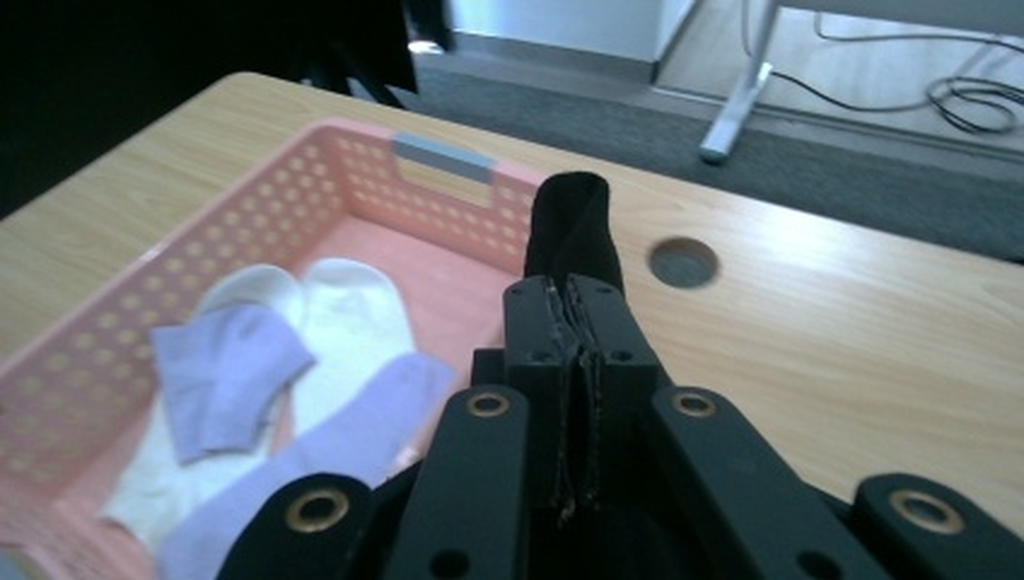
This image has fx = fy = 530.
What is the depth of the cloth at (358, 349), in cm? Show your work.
Real size ≈ 6.6 cm
Edges: (306, 345), (403, 354)
Apparent size = √((403 − 306)² + (354 − 345)²) = 97 px
Depth = focal length × real size / apparent size = 530 × 6.6 / 97 = 36.1 cm
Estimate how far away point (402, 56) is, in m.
1.384
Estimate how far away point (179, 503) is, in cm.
28.3
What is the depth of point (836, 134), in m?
1.414
